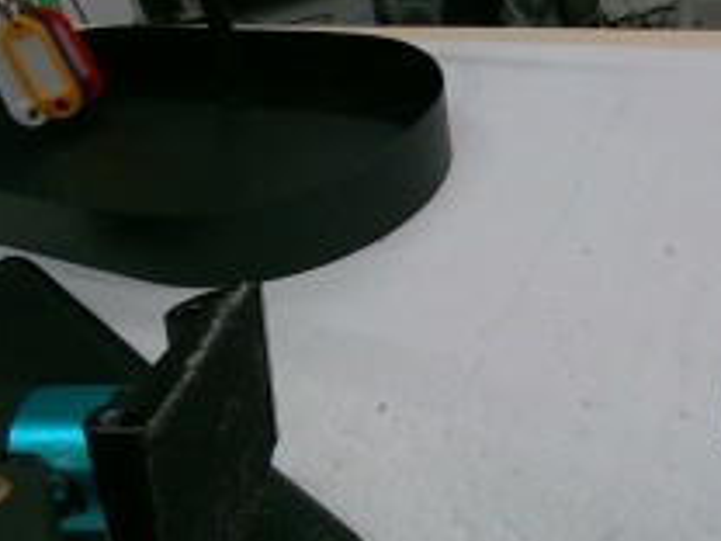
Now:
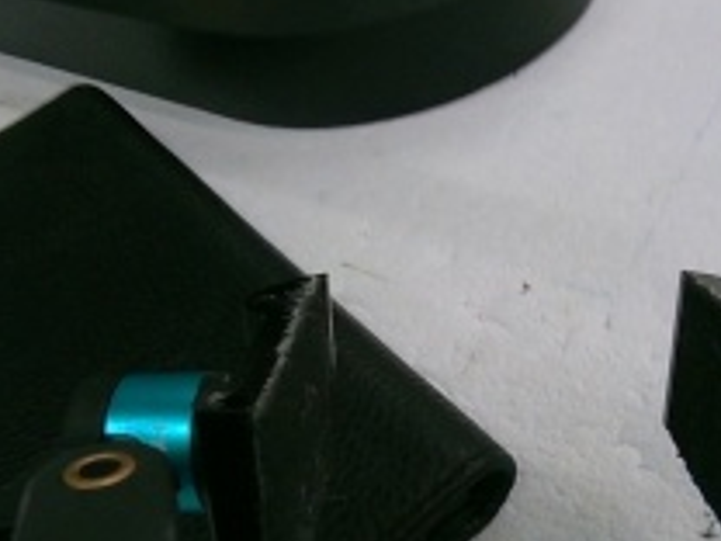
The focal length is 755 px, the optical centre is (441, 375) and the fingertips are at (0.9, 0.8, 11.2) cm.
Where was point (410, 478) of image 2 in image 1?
out of view
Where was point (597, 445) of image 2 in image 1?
[433, 527]
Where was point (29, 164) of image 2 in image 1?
out of view
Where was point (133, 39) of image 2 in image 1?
[58, 219]
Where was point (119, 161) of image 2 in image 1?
[43, 317]
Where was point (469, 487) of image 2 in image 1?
out of view
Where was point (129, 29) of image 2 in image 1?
[55, 210]
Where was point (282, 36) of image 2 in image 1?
[186, 216]
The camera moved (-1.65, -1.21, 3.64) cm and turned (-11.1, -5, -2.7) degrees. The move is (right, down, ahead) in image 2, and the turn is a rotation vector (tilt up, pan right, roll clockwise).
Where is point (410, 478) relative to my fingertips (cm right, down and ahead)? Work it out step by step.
Same point in image 1: out of view, so can't triangulate
Estimated depth ≈ 12.5 cm
Right of the camera = (x - centre x) · depth / focal length = (410 - 441) · 12.5 / 755 = -0.5 cm
Down from the camera = (y - centre y) · depth / focal length = (478 - 375) · 12.5 / 755 = 1.7 cm
From the fingertips = (right, down, depth) - fingertips = (-0.5, 1.7, 12.5) - (0.9, 0.8, 11.2) = (-1.4, 0.9, 1.3) cm
Would closing now pinch that exact spot? maybe
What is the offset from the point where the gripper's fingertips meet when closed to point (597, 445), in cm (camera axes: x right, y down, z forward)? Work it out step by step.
Same point in image 1: (433, 527)
Lens distortion: small
Corrected for the turn = (433, 527) rotated by (11.1, 5, 2.7) degrees = (495, 380)
Parallax in x = 495 - 597 = -102 px
Pixels from centre = 495 - 441 = 54 px
Depth = (focal length · move right - pixels from centre · move ahead) / parallax = (755 · (-1.65) - 54 · 3.64) / (-102) = (-1245.75 - 196.56) / (-102) = -1442.31 / (-102) = 14.1 cm
Right of the camera = (x - centre x) · depth / focal length = (597 - 441) · 14.1 / 755 = 2.9 cm
Down from the camera = (y - centre y) · depth / focal length = (445 - 375) · 14.1 / 755 = 1.3 cm
From the fingertips = (right, down, depth) - fingertips = (2.9, 1.3, 14.1) - (0.9, 0.8, 11.2) = (2.0, 0.5, 2.9) cm
Would closing now pinch that exact spot? no
